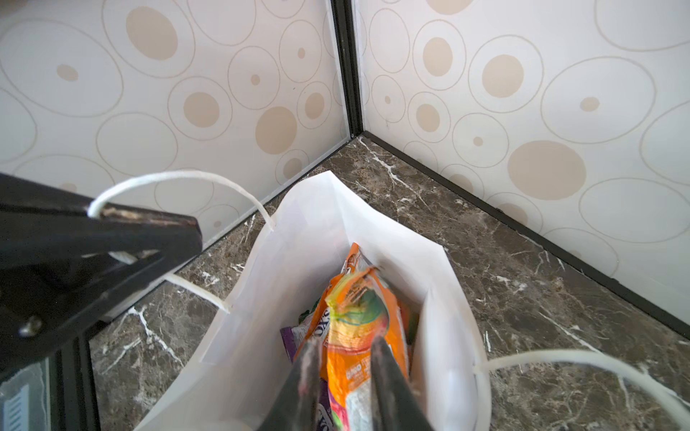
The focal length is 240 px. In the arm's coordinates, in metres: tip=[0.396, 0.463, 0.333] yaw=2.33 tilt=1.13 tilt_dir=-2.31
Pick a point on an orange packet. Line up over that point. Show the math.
Orange packet: pixel (360, 300)
Going straight down, the gripper lands at: (364, 379)
Gap right in the picture ≈ -0.001 m
Gap up in the picture ≈ 0.055 m
Picture right, in the arm's axes = (cos(yaw), sin(yaw)) = (cos(2.33), sin(2.33)) = (-0.688, 0.725)
Picture up, in the arm's axes = (-sin(yaw), cos(yaw)) = (-0.725, -0.688)
Move = gap right × picture right + gap up × picture up = -0.001 × (-0.688, 0.725) + 0.055 × (-0.725, -0.688) = (-0.039, -0.039) m
Goal = tip + move = (0.396, 0.463) + (-0.039, -0.039) = (0.357, 0.424) m
Length of the move = √((-0.039)² + (-0.039)²) = 0.055 m
Lined up already (within 0.02 m)? 0.055 ≥ 0.02, so no
